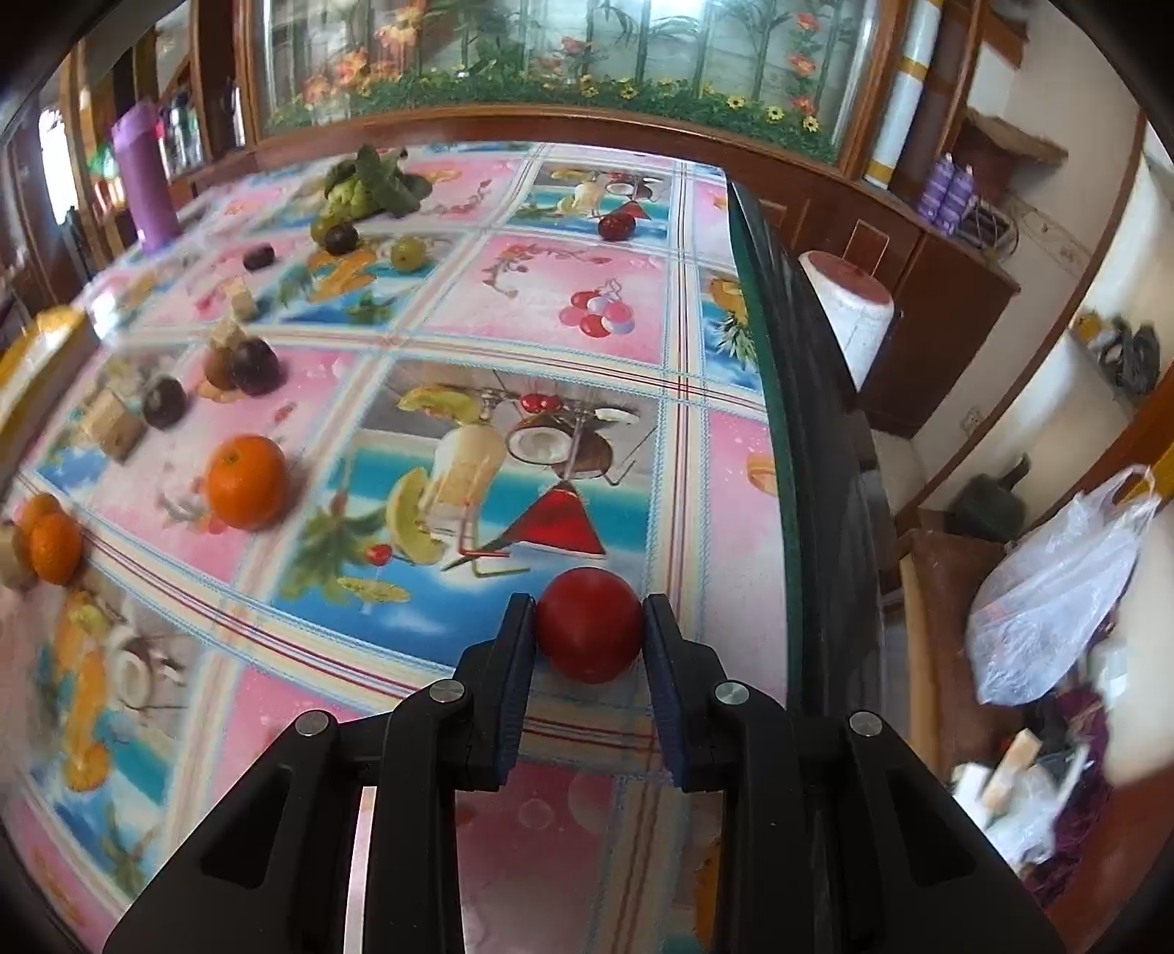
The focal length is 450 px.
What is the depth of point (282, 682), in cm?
11.1
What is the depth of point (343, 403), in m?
0.178
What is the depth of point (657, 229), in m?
0.311
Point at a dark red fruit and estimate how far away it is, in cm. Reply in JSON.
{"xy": [617, 227], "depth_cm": 28.1}
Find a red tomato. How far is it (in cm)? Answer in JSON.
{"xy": [588, 621], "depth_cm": 10.7}
